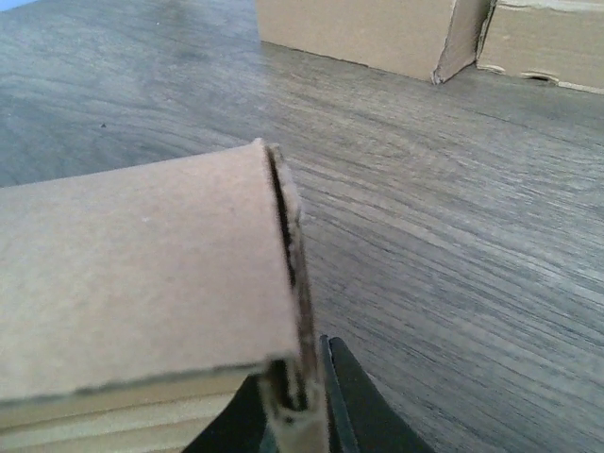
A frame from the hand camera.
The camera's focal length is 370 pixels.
Give me the direct distance from the surface at x=92, y=98 to the surface at x=267, y=142. Report lengths in cm. Roughly is fine.
Answer: The distance of the surface at x=92, y=98 from the surface at x=267, y=142 is about 17 centimeters.
what is distance between the surface at x=436, y=358 and the surface at x=503, y=418
Report lengths in cm. Roughly is fine.
Answer: The vector from the surface at x=436, y=358 to the surface at x=503, y=418 has a length of 3 centimeters.
Estimate depth: the surface at x=92, y=98. Report lengths in cm. Roughly is fine.
Answer: The distance from the camera to the surface at x=92, y=98 is 30 centimeters.
Who's farther from the camera here, the surface at x=267, y=142 or the surface at x=461, y=286?
Answer: As for the surface at x=267, y=142 and the surface at x=461, y=286, the farther away is the surface at x=267, y=142.
Going by depth from the camera, is the surface at x=436, y=358 the nearer one relative to the surface at x=139, y=332?
Answer: No.
distance camera the surface at x=503, y=418
Report lengths in cm. Roughly is fine.
Answer: Seen from the camera, the surface at x=503, y=418 lies at a depth of 12 centimeters.
The surface at x=522, y=386 from the surface at x=461, y=286, distance? Report lengths in cm. Roughly is fine.
Answer: The distance from the surface at x=522, y=386 to the surface at x=461, y=286 is 4 centimeters.
